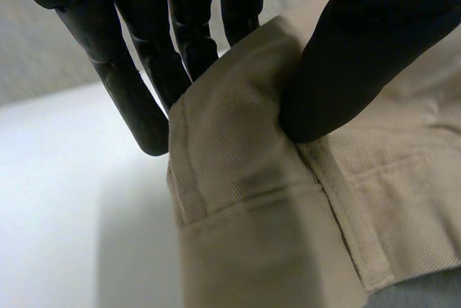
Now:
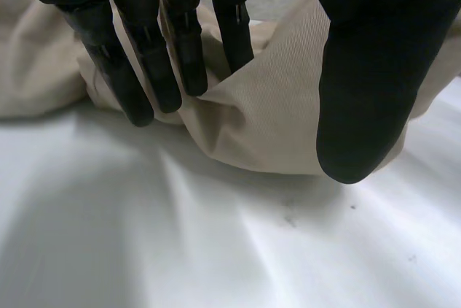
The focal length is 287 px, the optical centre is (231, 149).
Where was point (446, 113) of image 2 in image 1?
out of view
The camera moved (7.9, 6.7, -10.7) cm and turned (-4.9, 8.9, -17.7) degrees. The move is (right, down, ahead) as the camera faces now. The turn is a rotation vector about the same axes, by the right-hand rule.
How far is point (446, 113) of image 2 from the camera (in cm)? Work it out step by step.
Match in image 1: out of view, so can't triangulate
Depth: about 42.3 cm
